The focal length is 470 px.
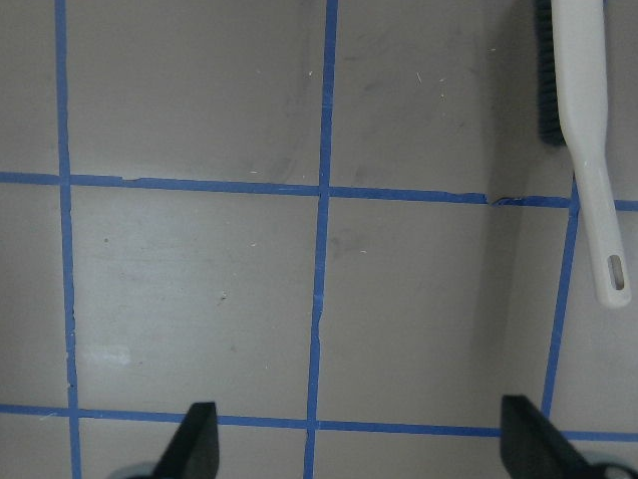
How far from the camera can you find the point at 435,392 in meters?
0.47

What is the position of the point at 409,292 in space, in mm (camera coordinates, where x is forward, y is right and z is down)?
(455, 89, 52)

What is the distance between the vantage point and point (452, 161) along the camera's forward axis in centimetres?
43.3

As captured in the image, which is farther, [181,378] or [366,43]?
[181,378]

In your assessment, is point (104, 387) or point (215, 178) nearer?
point (215, 178)

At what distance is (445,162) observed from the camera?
1.421ft

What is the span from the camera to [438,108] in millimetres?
425

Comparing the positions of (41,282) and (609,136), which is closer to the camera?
(609,136)

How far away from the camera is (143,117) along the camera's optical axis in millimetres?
428

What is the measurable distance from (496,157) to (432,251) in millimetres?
105

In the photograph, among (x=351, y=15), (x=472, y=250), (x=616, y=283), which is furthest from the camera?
(x=472, y=250)

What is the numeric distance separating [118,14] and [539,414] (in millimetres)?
446

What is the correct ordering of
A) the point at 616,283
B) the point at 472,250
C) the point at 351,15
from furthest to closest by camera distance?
the point at 472,250 > the point at 351,15 > the point at 616,283

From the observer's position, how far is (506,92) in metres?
0.42

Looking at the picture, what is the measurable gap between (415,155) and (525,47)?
0.13 metres

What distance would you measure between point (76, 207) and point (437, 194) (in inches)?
13.47

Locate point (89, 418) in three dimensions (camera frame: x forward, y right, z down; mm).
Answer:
(481, -238, 185)

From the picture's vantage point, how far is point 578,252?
0.45 meters

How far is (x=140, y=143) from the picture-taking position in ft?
1.42

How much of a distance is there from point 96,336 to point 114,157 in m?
0.18

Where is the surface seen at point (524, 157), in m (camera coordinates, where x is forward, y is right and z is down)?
(0.432, 0.190, -0.076)

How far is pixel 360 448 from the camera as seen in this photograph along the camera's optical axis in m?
0.48

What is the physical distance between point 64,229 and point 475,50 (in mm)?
417
